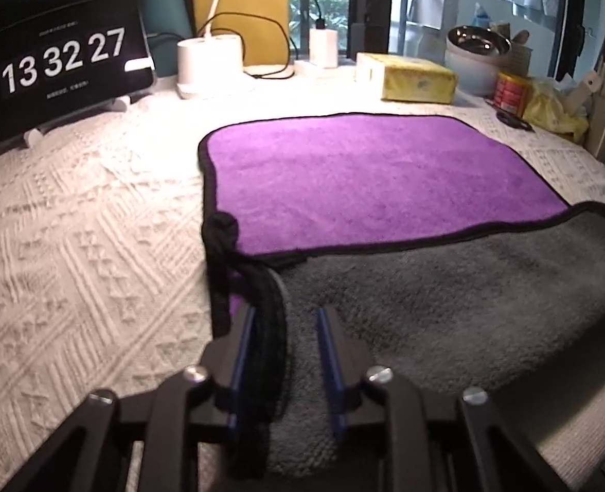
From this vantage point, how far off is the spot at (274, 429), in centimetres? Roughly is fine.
About 9 centimetres from the camera.
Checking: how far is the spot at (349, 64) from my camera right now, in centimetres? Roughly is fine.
That's 42 centimetres.
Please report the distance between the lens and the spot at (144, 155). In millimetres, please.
Maybe 238 millimetres.
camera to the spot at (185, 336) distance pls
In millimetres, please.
124 millimetres.
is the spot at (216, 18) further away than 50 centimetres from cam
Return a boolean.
False
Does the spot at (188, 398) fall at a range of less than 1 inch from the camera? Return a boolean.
False
